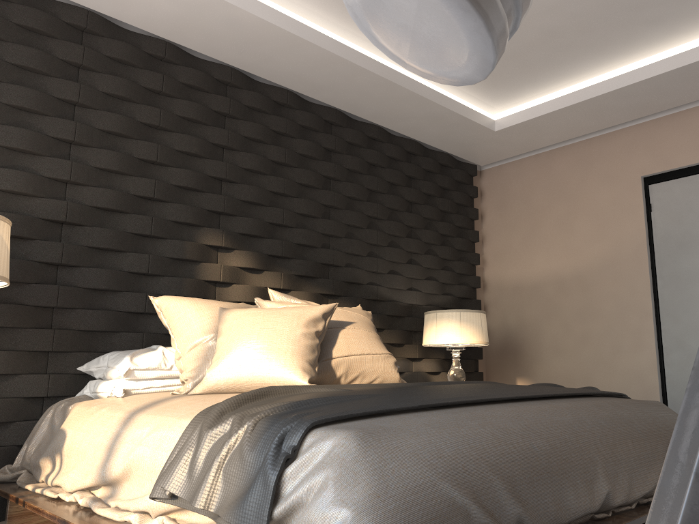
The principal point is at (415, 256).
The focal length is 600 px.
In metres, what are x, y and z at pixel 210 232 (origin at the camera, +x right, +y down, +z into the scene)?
(-1.14, -0.13, 3.35)

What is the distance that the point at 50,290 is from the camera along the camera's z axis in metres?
2.72

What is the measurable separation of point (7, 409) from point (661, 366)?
379 centimetres

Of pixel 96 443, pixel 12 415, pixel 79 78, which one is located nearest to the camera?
pixel 96 443

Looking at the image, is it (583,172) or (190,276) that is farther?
(583,172)

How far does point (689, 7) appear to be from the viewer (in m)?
3.35

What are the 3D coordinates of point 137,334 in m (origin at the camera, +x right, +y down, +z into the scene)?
(-1.38, 0.39, 2.97)

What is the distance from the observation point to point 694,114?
13.7ft

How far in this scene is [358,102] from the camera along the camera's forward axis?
4077mm

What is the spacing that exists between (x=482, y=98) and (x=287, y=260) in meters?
1.90

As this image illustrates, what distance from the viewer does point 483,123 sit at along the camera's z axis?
449cm

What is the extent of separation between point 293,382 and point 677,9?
290 cm

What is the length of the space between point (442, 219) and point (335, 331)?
2415 mm

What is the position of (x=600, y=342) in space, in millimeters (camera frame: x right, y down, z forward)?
(1369, 644, 4449)

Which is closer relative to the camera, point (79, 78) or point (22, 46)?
point (22, 46)

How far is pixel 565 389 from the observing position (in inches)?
90.3

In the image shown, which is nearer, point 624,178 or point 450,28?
point 450,28

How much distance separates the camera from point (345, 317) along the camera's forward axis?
109 inches

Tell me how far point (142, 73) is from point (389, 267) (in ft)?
6.62

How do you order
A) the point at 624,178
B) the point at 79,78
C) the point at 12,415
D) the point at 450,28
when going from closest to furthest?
the point at 450,28 → the point at 12,415 → the point at 79,78 → the point at 624,178

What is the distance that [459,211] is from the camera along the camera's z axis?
200 inches

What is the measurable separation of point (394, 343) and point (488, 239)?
1.52 m

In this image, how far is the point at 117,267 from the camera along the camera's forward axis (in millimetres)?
2969
